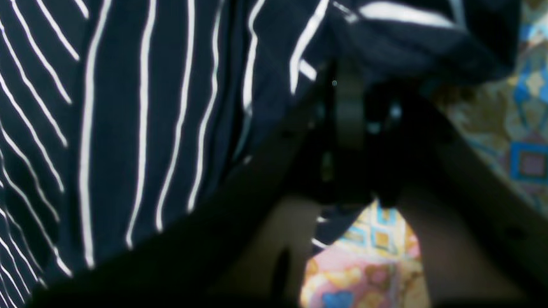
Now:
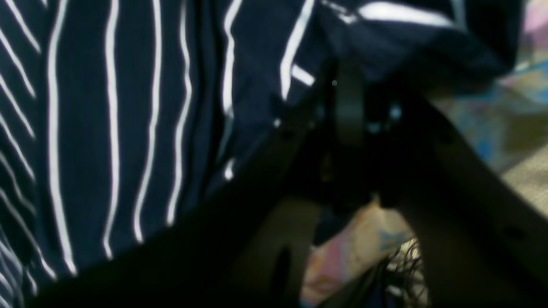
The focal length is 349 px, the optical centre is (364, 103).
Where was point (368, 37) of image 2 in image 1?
moved
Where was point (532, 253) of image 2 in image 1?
on the gripper
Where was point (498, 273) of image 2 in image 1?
on the gripper
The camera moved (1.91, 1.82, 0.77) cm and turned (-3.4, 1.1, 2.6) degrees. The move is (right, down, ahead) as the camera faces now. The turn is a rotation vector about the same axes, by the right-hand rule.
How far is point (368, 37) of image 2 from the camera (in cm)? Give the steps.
Match in image 1: it moved, so can't triangulate
Estimated depth ≈ 10.6 cm
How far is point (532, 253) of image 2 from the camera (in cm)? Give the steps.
Match in image 1: it moves with the camera, so can't triangulate
Estimated depth ≈ 5.2 cm
